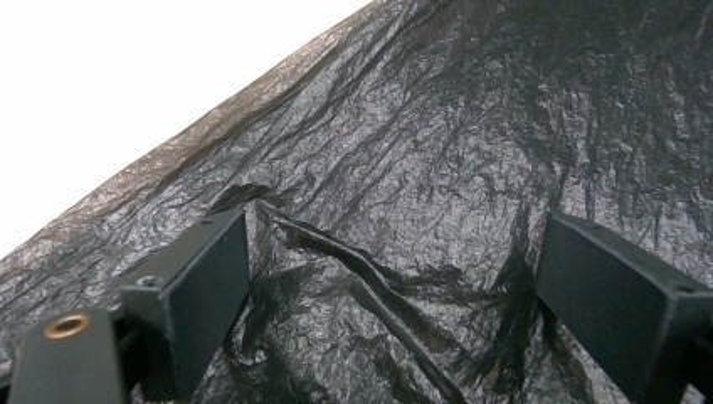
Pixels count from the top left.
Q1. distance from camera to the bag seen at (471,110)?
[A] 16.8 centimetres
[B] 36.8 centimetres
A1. A

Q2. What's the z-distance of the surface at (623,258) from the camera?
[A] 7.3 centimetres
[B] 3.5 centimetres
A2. A

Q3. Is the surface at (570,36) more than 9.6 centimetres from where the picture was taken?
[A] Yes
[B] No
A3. A

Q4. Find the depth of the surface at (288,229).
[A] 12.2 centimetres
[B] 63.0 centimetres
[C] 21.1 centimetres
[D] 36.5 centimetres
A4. A

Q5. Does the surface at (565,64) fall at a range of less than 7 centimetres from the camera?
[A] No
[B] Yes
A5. A

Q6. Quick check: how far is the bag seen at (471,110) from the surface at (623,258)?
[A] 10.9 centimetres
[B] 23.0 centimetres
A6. A

